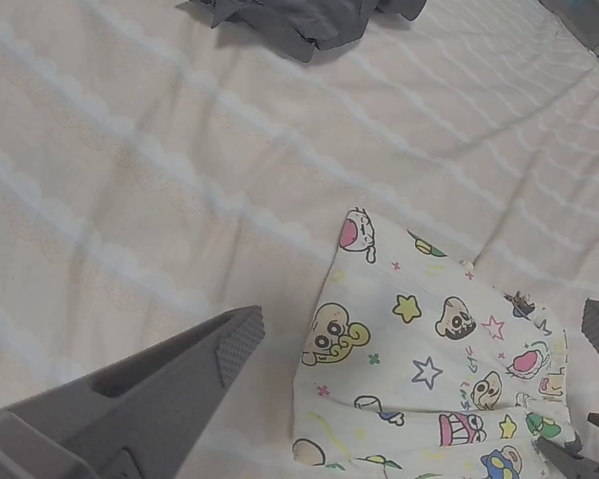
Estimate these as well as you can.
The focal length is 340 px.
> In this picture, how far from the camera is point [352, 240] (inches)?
Close to 10.8 in.
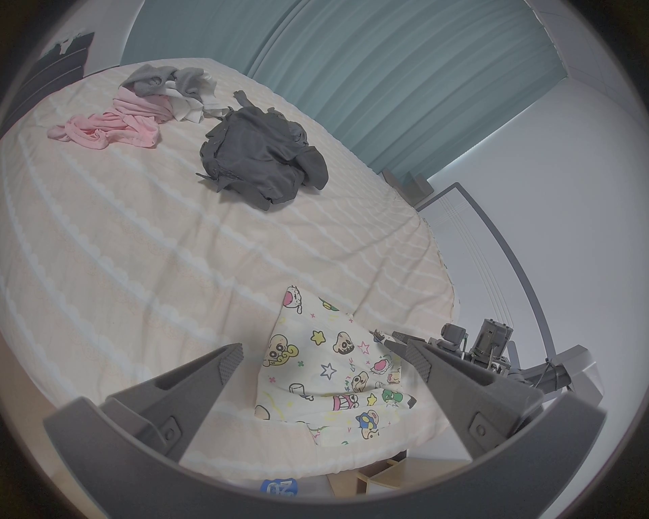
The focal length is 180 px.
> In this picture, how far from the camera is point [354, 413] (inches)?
Close to 8.1 in.
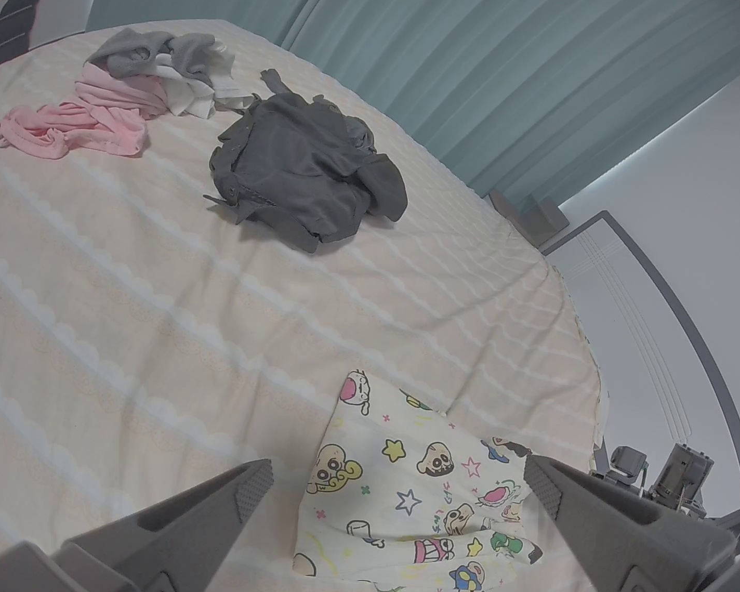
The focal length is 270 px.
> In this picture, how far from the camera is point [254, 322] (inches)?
Close to 10.3 in.
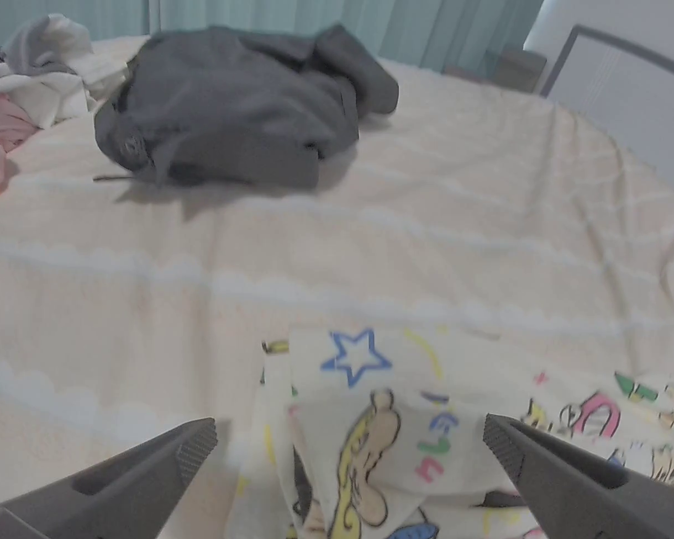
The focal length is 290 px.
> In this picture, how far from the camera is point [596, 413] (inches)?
Close to 4.3 in.
